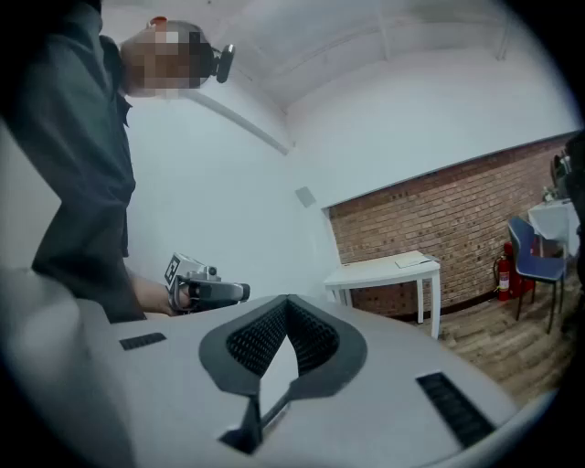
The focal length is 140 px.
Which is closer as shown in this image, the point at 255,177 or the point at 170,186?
the point at 170,186

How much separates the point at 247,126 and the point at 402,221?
175.8 cm

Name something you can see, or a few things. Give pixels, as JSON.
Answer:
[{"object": "red fire extinguisher", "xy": [500, 272]}, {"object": "blue chair", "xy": [534, 260]}]

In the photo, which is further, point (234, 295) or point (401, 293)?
point (401, 293)

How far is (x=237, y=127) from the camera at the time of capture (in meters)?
1.005

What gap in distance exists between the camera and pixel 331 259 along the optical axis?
138.9 cm

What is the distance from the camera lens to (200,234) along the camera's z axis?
2.036 ft

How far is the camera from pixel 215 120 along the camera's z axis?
32.52 inches

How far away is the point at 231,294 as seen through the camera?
7.05 inches

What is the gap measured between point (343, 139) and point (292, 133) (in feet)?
2.501

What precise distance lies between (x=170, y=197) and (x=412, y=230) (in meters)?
1.853

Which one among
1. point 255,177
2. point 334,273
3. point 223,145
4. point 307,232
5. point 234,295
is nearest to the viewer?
point 234,295

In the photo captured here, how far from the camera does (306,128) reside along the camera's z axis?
1616 mm

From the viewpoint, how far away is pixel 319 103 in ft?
4.976

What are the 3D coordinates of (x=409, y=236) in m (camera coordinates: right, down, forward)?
(1.154, 0.052, 1.113)

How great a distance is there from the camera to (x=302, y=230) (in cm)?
137.4

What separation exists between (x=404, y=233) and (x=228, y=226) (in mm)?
1521

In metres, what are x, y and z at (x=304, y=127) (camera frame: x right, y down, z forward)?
(0.193, -1.414, 1.634)
